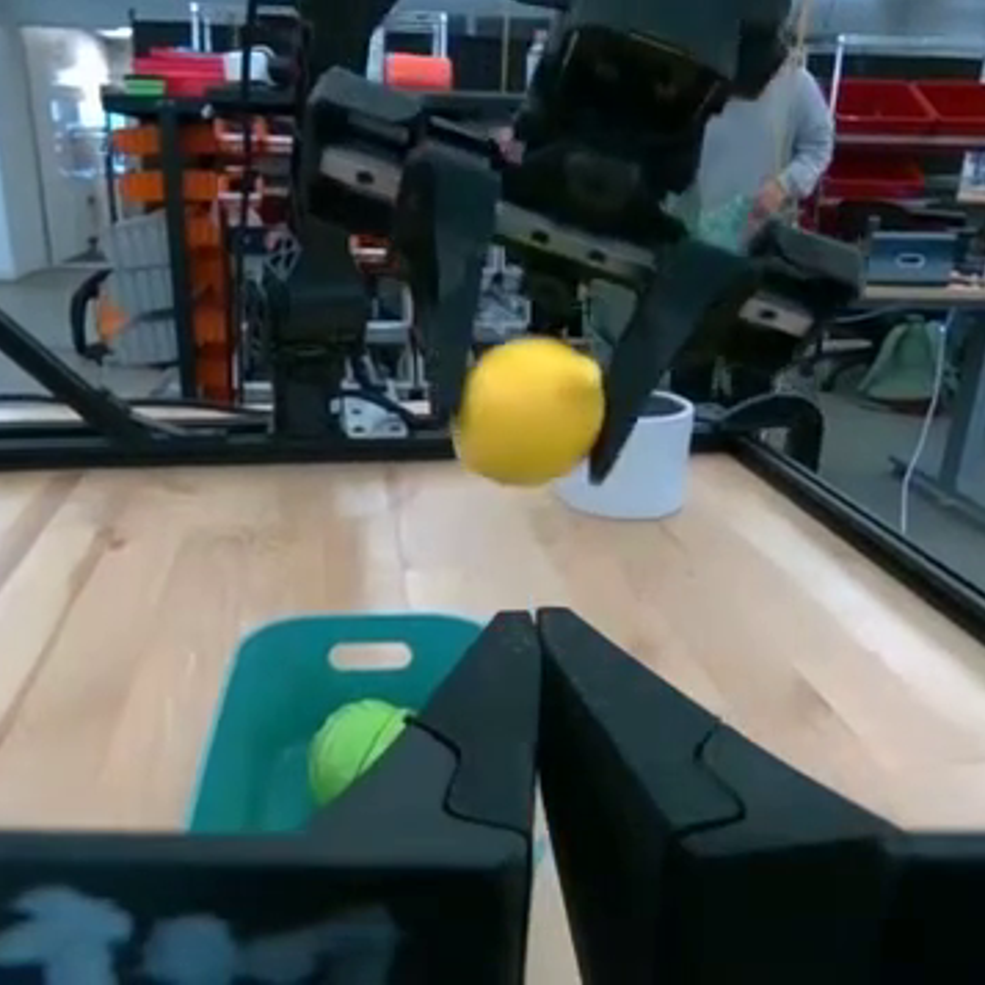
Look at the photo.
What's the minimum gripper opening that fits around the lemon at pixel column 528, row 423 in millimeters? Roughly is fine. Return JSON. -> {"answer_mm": 39}
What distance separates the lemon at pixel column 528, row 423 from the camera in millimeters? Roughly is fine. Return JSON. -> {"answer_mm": 251}
